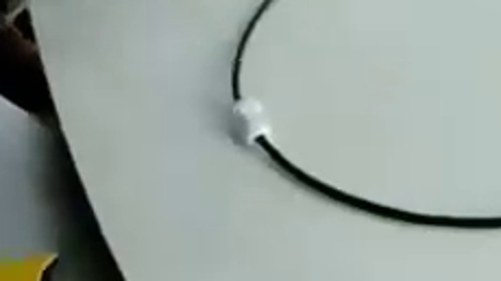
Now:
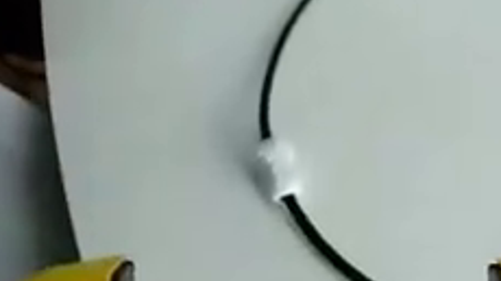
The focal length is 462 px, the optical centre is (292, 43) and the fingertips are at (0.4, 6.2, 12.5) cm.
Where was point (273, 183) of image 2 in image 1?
[247, 129]
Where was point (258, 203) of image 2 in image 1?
[236, 147]
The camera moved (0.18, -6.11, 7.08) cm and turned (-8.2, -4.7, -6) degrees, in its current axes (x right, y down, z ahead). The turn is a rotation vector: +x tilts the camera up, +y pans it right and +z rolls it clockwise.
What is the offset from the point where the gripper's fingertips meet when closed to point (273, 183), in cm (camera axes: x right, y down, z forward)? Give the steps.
Same point in image 1: (247, 129)
Lens distortion: small
With the camera's turn undone = (247, 129) rotated by (8.2, 4.7, 6) degrees = (280, 59)
Parallax in y = 59 - 183 = -124 px
Pixels from centre = 59 - 43 = 16 px
Depth = (focal length * move down - pixels from centre * move ahead) / parallax = (462 * (-6.11) - 16 * 7.08) / (-124) = (-2822.82 - 113.28) / (-124) = -2936.1 / (-124) = 23.7 cm
Right of the camera: about -1.0 cm
Down from the camera: about 7.4 cm
From the fingertips = (right, down, depth) - fingertips = (-1.0, 7.4, 23.7) - (0.4, 6.2, 12.5) = (-1.4, 1.2, 11.2) cm
Between the fingers? no
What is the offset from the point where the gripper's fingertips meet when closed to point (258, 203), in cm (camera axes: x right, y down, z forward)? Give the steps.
Same point in image 1: (236, 147)
Lens distortion: small
With the camera's turn undone = (236, 147) rotated by (8.2, 4.7, 6) degrees = (268, 75)
Parallax in y = 75 - 203 = -128 px
Pixels from centre = 75 - 43 = 32 px
Depth = (focal length * move down - pixels from centre * move ahead) / parallax = (462 * (-6.11) - 32 * 7.08) / (-128) = (-2822.82 - 226.56) / (-128) = -3049.38 / (-128) = 23.8 cm
Right of the camera: about -1.9 cm
Down from the camera: about 8.6 cm
From the fingertips = (right, down, depth) - fingertips = (-1.9, 8.6, 23.8) - (0.4, 6.2, 12.5) = (-2.3, 2.4, 11.3) cm
Between the fingers? no
